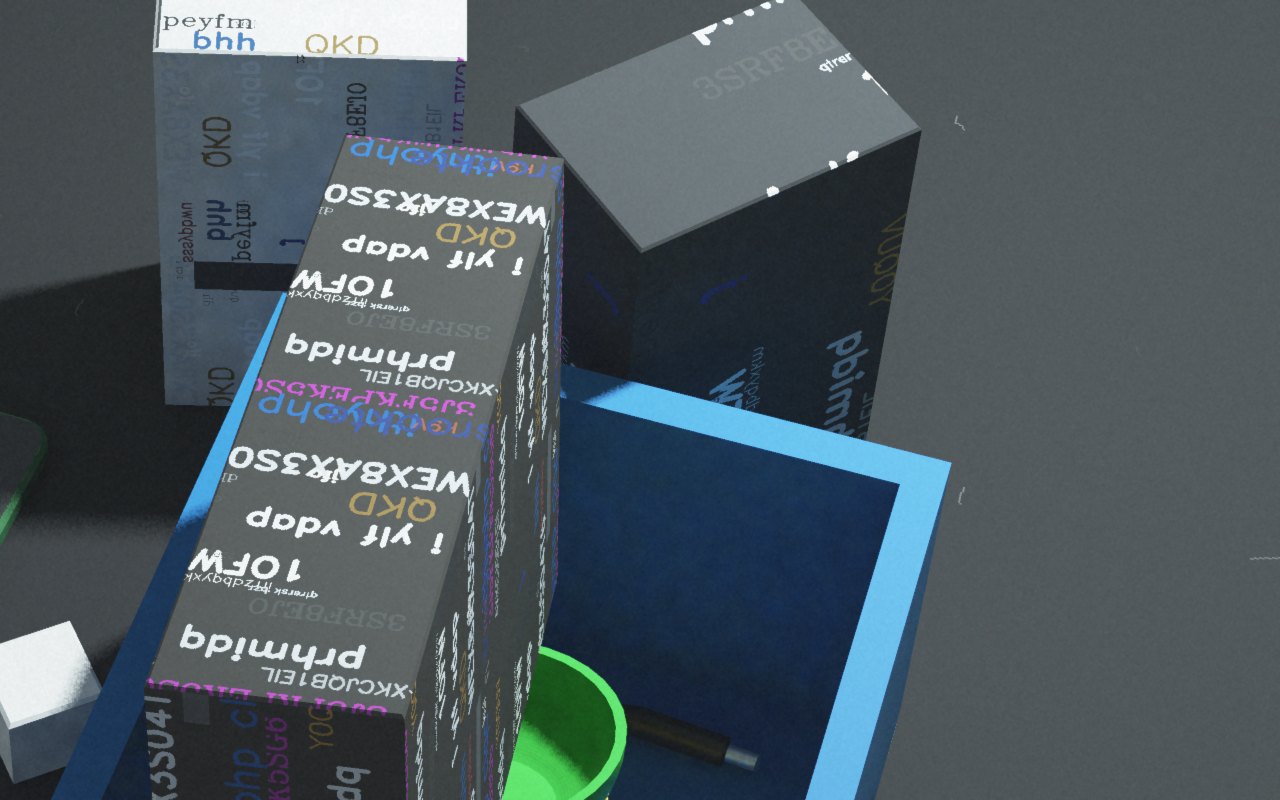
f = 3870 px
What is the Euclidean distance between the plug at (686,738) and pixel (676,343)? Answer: ~12.4 centimetres
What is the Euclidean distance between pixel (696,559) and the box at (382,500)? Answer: ~25.1 centimetres
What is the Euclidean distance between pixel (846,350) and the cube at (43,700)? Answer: ~26.4 centimetres
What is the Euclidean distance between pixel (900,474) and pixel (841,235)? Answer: ~8.2 centimetres
